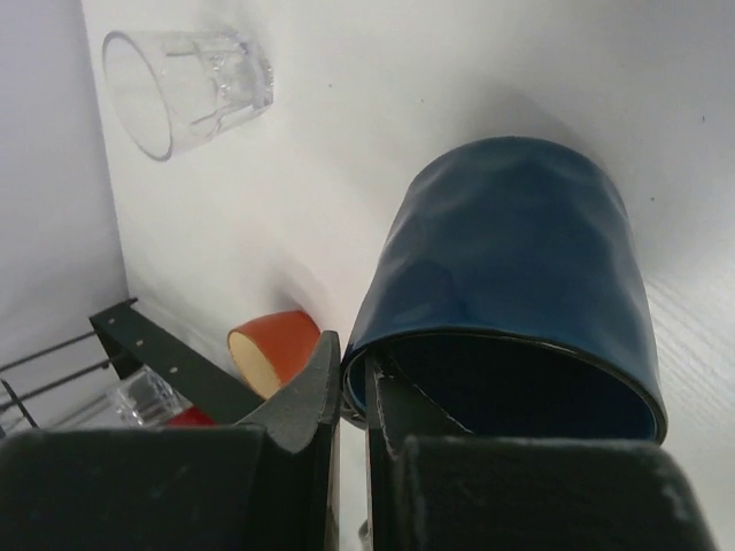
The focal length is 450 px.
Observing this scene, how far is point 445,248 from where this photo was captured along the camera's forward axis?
0.382 feet

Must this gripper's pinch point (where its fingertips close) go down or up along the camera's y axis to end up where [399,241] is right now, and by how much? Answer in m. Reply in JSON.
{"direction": "up", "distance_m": 0.031}

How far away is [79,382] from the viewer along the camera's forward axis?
31.93 inches

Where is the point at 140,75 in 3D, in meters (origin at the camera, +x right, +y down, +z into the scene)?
(-0.123, -0.110, 0.240)

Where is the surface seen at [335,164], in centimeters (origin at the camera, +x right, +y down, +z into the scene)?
(-1.8, -6.5, 25.7)

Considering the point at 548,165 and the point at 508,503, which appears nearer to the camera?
the point at 508,503

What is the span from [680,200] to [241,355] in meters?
0.301

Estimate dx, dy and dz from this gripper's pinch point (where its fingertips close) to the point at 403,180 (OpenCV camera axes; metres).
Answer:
(0.022, -0.070, 0.079)

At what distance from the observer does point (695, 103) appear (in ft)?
0.447

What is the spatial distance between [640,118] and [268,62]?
196 mm

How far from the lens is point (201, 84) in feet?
0.747

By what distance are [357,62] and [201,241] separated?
10.93 inches

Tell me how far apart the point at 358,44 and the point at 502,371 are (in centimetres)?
16.0

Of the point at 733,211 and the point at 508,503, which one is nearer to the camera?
the point at 508,503

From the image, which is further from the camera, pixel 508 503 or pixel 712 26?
pixel 712 26

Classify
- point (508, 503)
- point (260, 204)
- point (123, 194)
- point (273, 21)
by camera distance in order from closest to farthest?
point (508, 503), point (273, 21), point (260, 204), point (123, 194)

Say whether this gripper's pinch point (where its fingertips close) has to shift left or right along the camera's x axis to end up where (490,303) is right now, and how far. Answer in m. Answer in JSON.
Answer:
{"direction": "right", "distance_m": 0.031}

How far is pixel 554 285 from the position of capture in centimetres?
10.6

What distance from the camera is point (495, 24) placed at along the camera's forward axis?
16.5 cm

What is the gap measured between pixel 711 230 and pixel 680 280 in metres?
0.022

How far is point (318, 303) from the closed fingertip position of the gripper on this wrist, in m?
0.193

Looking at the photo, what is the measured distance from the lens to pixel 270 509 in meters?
0.031

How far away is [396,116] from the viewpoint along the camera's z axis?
0.700ft

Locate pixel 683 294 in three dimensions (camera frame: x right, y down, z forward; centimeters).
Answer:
(11.6, 0.6, 16.3)

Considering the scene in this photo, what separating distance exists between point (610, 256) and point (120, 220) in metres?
0.602

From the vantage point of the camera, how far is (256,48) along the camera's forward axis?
0.252 meters

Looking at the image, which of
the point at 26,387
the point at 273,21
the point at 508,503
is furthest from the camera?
the point at 26,387
